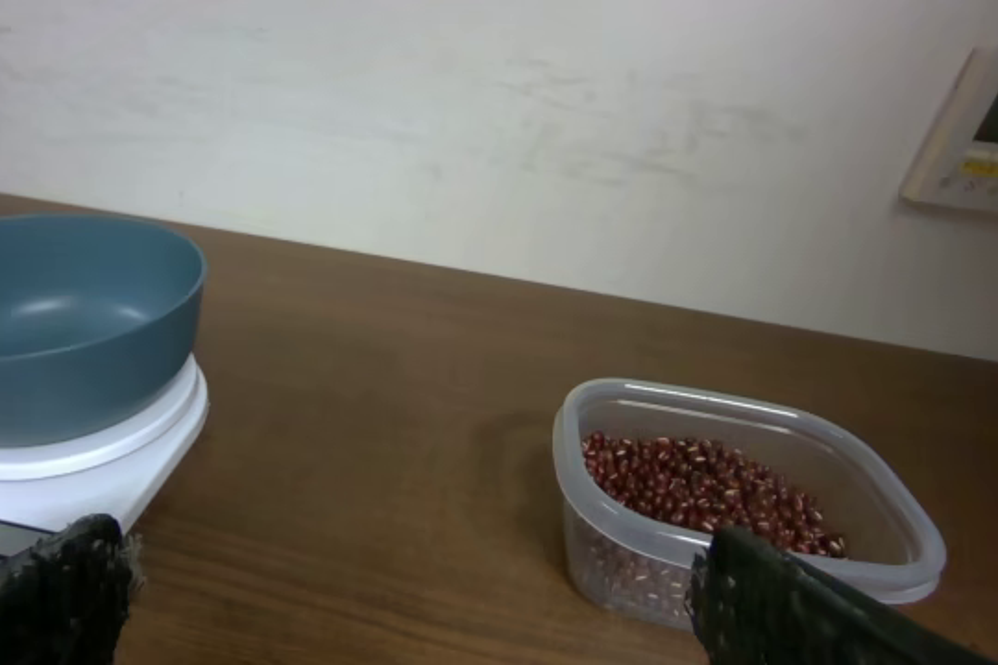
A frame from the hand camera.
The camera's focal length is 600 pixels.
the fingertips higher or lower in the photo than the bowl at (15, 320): Lower.
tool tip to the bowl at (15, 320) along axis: 0.262 m.
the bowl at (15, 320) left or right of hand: Left.
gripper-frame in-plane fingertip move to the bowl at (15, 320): Left: 0.250 m and down: 0.074 m.
